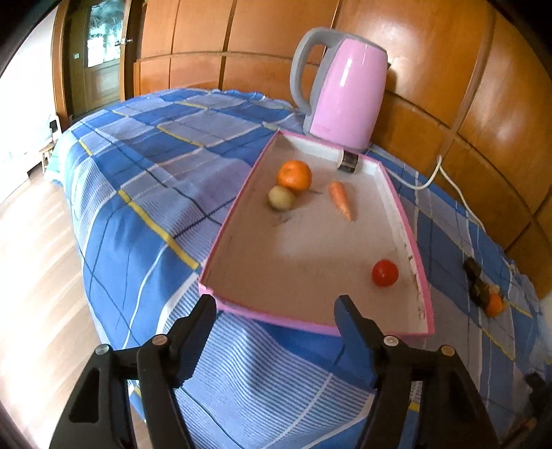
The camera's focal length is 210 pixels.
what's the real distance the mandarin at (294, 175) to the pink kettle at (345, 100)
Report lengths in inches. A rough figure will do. Around 9 inches.
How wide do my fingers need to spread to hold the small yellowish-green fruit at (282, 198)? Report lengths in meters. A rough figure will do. Around 0.03 meters.
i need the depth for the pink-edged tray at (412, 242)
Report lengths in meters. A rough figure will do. Around 0.20 meters.
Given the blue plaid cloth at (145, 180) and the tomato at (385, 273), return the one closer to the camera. The tomato.
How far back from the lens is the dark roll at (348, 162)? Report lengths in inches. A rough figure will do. Around 12 inches.
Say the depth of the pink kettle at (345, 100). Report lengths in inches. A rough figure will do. Around 12 inches.
